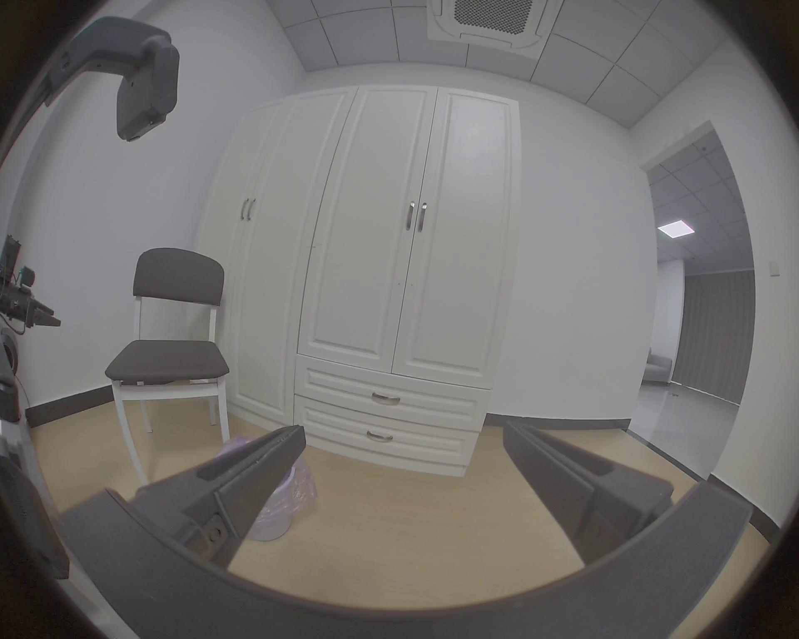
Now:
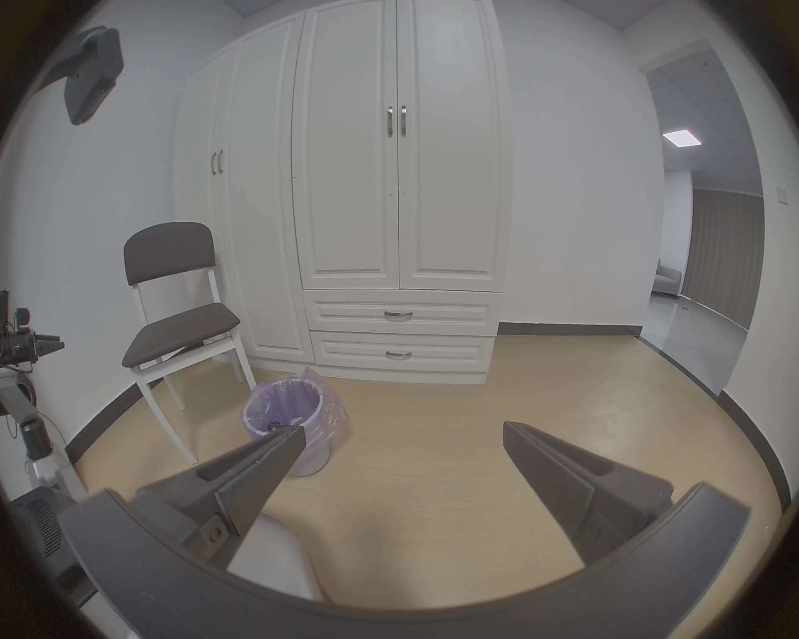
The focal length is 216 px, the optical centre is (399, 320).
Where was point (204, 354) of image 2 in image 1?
[186, 393]
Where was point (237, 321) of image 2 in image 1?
[227, 370]
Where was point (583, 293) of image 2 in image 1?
[572, 388]
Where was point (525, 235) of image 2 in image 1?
[519, 330]
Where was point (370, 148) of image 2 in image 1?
[387, 237]
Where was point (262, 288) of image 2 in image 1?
[258, 340]
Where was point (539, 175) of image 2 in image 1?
[537, 275]
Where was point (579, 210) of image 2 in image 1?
[573, 309]
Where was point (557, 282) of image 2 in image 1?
[547, 378]
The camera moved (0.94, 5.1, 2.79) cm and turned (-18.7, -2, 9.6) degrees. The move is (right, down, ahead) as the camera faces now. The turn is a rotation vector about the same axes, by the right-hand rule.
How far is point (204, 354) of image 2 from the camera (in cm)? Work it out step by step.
Match in image 1: (186, 393)
Lens distortion: too large to triangulate
Depth ≈ 50.7 cm
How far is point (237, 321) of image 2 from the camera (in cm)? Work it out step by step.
Match in image 1: (227, 370)
Lens distortion: too large to triangulate
Depth ≈ 58.4 cm
